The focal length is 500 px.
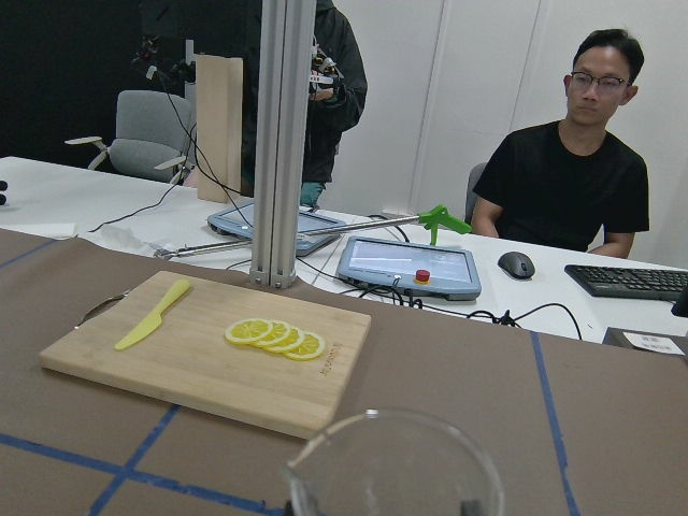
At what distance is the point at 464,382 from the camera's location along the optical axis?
0.608m

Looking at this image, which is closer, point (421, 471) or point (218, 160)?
point (421, 471)

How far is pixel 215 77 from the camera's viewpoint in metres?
1.312

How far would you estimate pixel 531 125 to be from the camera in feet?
7.892

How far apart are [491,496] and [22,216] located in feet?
4.242

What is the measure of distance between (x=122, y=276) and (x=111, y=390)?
0.273 meters

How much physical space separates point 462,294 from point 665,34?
1933 mm

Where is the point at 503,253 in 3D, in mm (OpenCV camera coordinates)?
(413, -8, 1296)

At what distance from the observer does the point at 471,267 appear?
1111 millimetres

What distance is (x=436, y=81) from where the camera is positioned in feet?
7.955

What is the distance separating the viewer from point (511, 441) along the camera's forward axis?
20.59 inches

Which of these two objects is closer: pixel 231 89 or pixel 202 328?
pixel 202 328

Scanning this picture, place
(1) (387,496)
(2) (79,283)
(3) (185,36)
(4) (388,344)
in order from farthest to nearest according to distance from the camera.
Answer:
(3) (185,36) → (2) (79,283) → (4) (388,344) → (1) (387,496)

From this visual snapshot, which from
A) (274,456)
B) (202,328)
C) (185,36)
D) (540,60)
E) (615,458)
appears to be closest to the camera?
(274,456)

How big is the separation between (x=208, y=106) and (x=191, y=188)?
0.938 ft

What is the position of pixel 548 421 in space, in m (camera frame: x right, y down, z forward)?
(0.228, 0.185, 0.556)

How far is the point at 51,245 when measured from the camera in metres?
0.832

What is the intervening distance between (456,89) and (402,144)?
37.2cm

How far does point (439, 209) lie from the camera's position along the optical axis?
1225mm

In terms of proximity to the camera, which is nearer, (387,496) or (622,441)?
(387,496)

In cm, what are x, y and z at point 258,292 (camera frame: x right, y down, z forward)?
(-12.6, 5.3, 72.1)

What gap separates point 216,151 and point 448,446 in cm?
123.5

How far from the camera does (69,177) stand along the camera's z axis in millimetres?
1509
